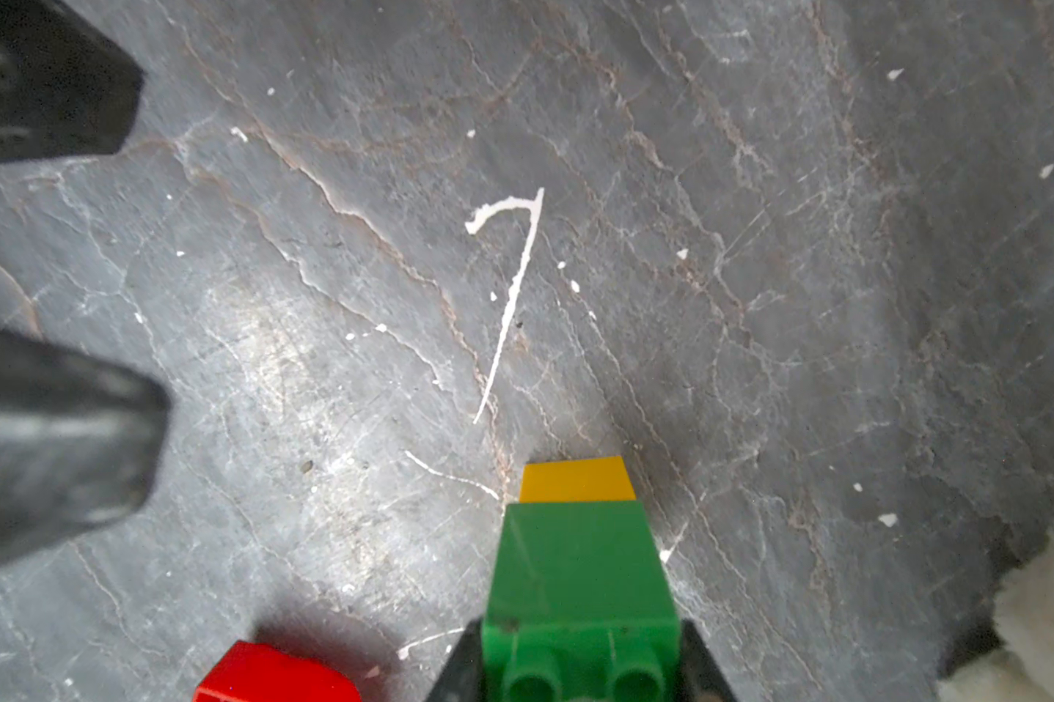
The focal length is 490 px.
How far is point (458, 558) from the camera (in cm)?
16.0
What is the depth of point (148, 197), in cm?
13.7
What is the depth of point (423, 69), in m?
0.135
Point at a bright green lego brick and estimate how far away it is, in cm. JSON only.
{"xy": [579, 620], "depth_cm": 7.9}
